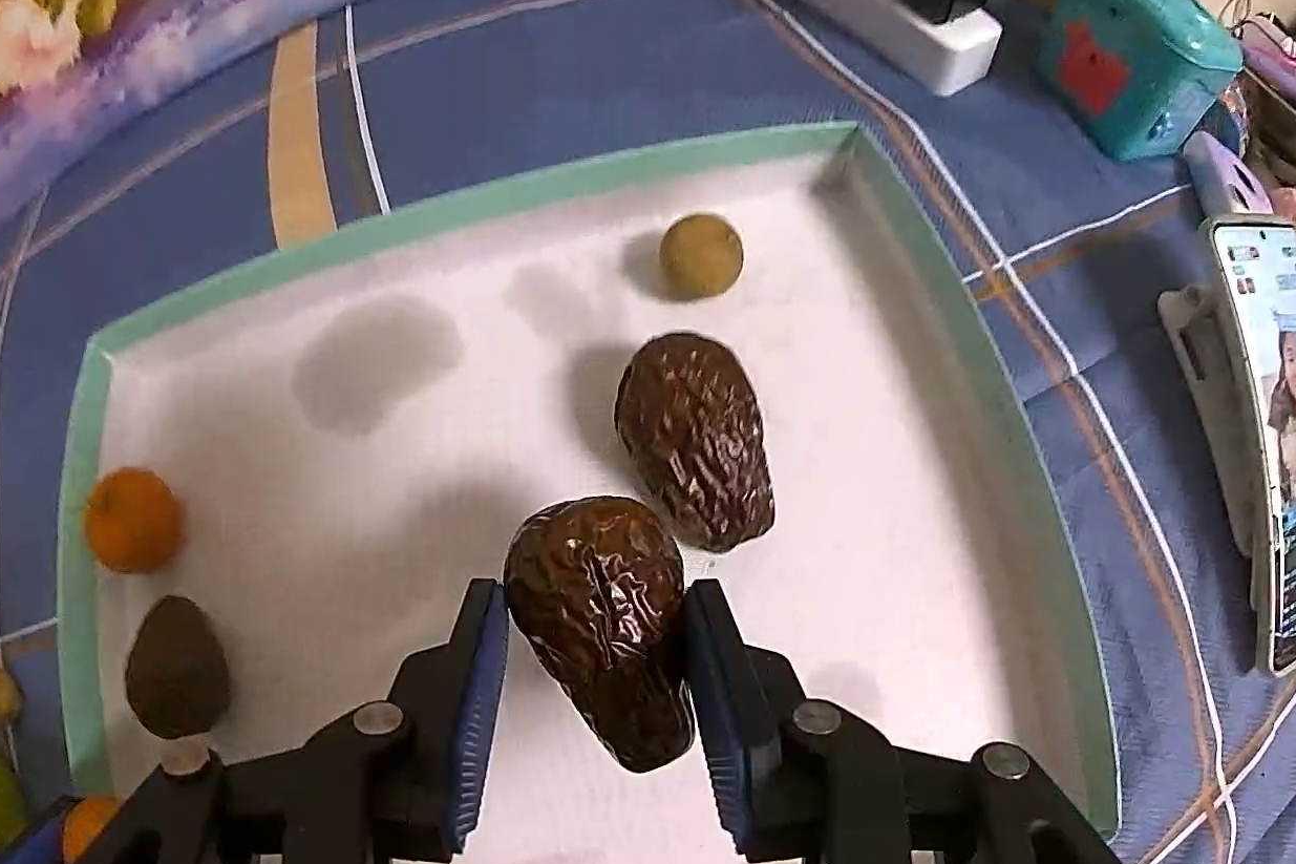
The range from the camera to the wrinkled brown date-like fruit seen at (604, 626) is 109 millimetres.
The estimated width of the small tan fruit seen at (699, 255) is 25 millimetres.
